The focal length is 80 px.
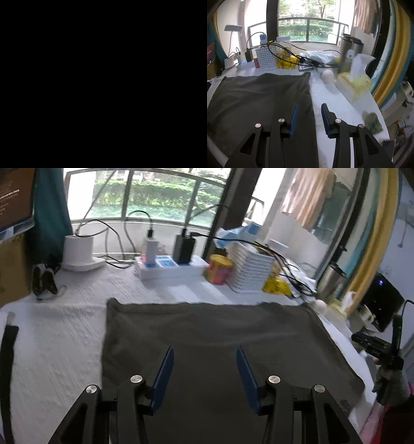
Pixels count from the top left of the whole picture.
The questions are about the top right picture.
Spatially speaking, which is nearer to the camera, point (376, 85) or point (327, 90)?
point (327, 90)

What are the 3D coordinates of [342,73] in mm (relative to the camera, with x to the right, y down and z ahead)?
(102, -39, 234)

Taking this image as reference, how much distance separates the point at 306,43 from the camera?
1651 millimetres

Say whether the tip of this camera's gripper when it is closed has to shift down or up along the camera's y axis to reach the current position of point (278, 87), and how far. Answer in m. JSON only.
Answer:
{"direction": "up", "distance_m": 0.031}

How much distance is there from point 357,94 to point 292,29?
1874mm

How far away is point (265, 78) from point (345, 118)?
29.0cm

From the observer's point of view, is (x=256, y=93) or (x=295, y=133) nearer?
(x=295, y=133)

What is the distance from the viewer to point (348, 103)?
20.8cm

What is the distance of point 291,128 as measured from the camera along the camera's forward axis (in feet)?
0.24

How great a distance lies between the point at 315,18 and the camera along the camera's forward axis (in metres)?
1.29

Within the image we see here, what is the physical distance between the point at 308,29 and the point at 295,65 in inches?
63.54

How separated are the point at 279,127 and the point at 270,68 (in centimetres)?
32.6

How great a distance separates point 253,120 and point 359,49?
1.225ft

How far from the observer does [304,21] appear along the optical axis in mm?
1324

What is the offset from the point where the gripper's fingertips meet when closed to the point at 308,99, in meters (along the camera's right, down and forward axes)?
(-0.005, 0.000, 0.078)

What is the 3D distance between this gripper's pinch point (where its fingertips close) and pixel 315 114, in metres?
0.07

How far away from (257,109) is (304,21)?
6.078 feet

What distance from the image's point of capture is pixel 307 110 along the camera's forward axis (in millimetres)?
185

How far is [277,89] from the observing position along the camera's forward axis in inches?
9.24

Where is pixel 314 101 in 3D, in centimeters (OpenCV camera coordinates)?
(1.3, 4.2, 21.4)

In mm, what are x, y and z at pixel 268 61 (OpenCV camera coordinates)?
(-183, -106, 306)

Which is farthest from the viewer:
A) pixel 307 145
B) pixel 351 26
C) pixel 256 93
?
pixel 351 26

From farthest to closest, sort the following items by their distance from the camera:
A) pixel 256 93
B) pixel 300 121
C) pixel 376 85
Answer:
pixel 376 85, pixel 256 93, pixel 300 121

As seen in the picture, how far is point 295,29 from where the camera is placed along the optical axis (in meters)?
1.44

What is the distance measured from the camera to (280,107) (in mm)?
185

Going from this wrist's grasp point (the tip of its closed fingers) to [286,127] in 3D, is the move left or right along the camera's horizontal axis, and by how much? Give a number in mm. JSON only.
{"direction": "left", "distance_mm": 25}

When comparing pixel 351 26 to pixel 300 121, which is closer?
pixel 300 121
